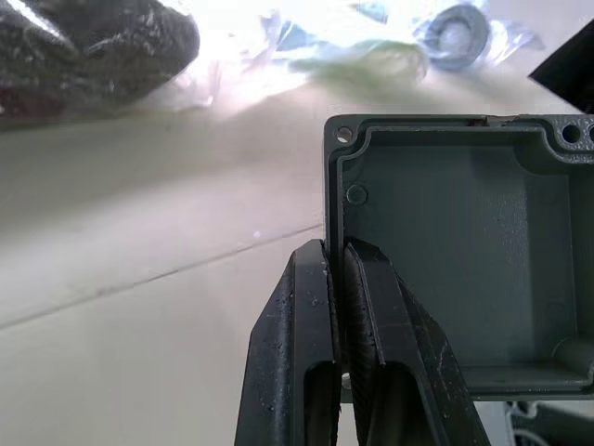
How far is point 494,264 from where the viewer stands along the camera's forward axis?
104 mm

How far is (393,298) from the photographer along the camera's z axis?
67 millimetres

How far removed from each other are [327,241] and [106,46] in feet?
0.56

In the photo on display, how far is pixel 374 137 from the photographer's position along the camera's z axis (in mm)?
97

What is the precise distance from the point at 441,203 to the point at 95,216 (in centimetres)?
22.7

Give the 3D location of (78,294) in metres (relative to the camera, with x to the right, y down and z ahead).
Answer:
(-0.128, 0.042, 0.211)

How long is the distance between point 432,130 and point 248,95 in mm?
251

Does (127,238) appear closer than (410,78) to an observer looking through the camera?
Yes

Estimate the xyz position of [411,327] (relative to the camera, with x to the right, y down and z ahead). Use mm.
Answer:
(20, 18, 63)

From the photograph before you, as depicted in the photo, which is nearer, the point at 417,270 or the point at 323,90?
the point at 417,270

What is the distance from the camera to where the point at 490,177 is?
0.11 meters

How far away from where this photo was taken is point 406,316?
0.06 m

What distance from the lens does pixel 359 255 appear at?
0.259 ft

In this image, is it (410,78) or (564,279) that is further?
(410,78)

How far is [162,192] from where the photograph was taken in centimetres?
26.4

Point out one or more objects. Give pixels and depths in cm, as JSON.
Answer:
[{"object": "lid", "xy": [464, 242], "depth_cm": 10.4}]

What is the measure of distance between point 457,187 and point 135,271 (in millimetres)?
197

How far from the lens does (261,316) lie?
0.07 metres
